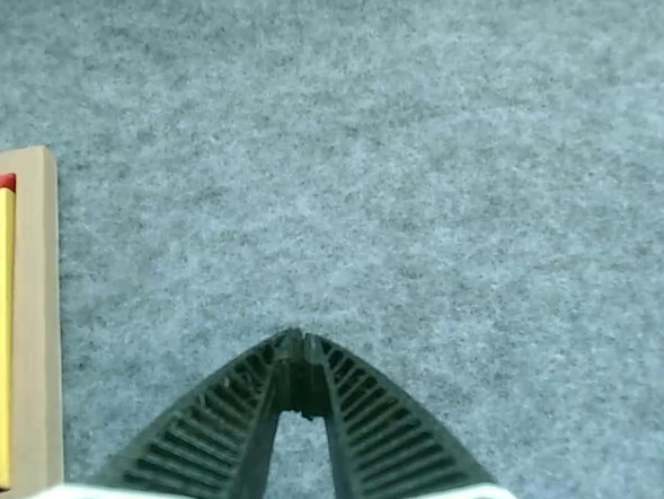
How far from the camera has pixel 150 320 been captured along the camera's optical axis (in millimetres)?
160

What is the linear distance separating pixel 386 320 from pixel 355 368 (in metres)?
0.050

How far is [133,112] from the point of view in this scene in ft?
0.626

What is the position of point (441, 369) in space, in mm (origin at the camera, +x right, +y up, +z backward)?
(32, -36, -150)

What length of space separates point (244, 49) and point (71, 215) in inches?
3.50

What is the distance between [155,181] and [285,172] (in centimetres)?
4.6

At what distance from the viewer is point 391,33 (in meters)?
0.197

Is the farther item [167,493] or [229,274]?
[229,274]

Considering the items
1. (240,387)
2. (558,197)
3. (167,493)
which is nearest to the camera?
(167,493)

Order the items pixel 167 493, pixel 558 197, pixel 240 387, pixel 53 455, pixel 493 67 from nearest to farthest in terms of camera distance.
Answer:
pixel 167 493 < pixel 240 387 < pixel 53 455 < pixel 558 197 < pixel 493 67

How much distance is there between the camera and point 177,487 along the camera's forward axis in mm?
81

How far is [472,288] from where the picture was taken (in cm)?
15.8

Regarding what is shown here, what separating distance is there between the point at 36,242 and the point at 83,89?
2.61 inches

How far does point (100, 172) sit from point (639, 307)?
0.601 ft

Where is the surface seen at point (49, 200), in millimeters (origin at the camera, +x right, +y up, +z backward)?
(-95, 16, -173)

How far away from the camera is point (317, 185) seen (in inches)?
6.86

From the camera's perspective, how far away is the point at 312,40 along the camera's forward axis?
198 mm

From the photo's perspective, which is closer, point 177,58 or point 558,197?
point 558,197

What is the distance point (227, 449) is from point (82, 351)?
0.305 ft

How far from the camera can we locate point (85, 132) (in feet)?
0.620

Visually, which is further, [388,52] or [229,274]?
[388,52]

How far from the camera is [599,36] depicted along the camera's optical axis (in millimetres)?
191

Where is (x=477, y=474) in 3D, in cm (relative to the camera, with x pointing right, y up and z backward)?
(2.3, -3.6, -8.2)
